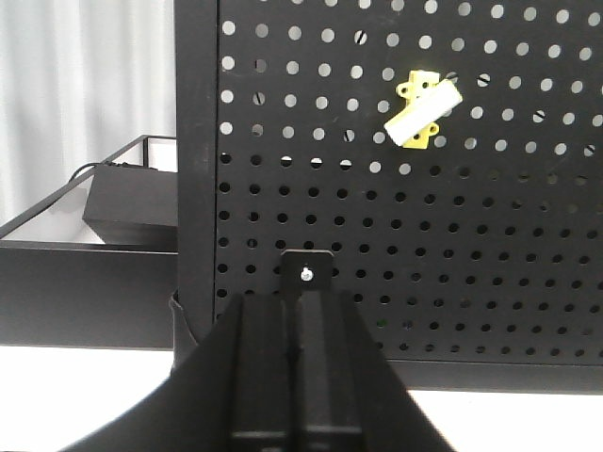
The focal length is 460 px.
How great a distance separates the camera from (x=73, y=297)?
29.7cm

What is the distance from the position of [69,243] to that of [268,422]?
0.265 metres

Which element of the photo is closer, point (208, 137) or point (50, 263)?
point (208, 137)

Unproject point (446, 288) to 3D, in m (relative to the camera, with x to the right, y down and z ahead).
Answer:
(0.089, 0.048, 0.268)

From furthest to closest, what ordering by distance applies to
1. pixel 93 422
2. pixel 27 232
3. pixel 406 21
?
pixel 27 232, pixel 93 422, pixel 406 21

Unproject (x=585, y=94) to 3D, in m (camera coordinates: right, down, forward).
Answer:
(0.148, -0.056, 0.235)

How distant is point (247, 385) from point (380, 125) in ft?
0.604

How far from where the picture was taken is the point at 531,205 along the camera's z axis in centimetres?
25.3

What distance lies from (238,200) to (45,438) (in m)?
0.171

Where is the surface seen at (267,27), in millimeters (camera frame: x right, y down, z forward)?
(-12, -85, 223)

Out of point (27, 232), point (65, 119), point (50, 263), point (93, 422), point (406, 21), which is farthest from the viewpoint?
point (65, 119)

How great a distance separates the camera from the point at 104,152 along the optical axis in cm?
95.6

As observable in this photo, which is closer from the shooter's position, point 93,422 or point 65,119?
point 93,422

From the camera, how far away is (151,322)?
0.304 meters

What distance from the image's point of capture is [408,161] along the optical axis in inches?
9.57

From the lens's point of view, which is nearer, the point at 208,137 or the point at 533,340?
the point at 208,137

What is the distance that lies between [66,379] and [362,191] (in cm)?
21.3

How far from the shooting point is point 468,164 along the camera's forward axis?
244 mm

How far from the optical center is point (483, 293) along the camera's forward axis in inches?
10.63

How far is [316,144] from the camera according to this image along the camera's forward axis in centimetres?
23.9

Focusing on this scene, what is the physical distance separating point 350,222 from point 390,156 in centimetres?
4.1

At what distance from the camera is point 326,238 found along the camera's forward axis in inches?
10.10

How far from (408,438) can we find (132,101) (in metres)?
0.963
